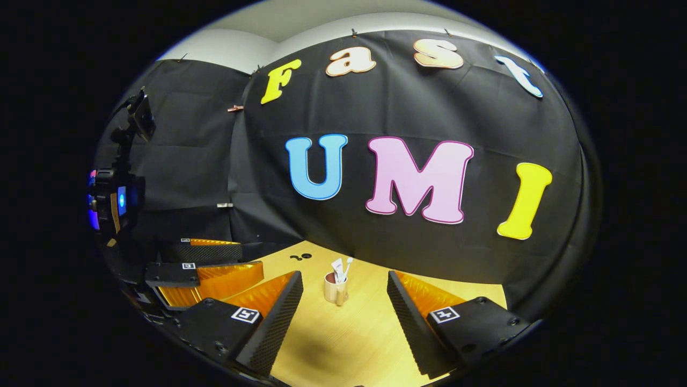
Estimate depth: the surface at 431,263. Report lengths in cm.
59.1 cm
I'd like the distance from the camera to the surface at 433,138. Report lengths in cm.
47.5 cm
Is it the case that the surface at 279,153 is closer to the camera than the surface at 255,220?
Yep
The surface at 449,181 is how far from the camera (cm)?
48.0 cm
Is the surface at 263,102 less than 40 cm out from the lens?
Nope
